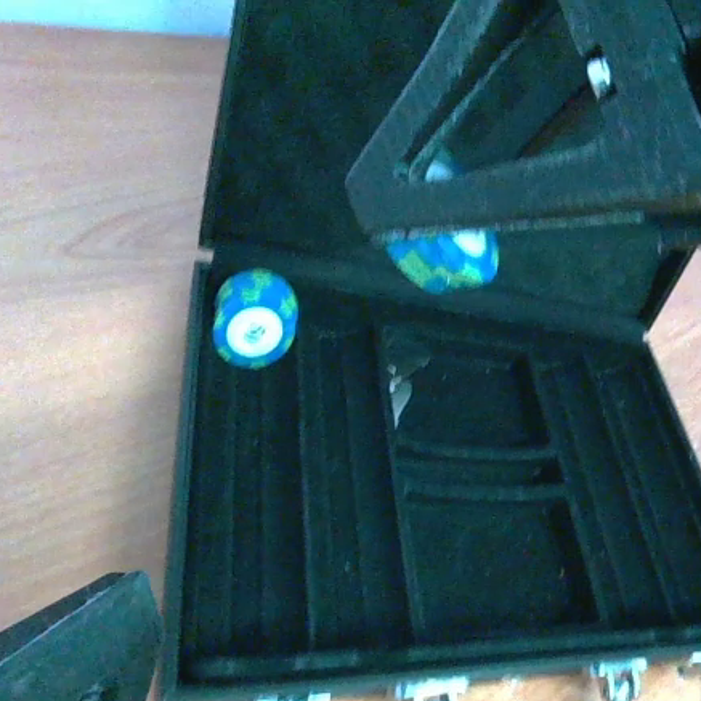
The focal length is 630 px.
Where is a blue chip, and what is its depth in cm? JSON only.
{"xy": [255, 308], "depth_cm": 30.3}
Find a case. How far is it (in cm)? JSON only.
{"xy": [518, 528], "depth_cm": 33.2}
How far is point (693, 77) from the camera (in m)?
0.099
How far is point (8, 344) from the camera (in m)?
0.282
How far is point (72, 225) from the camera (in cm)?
33.3
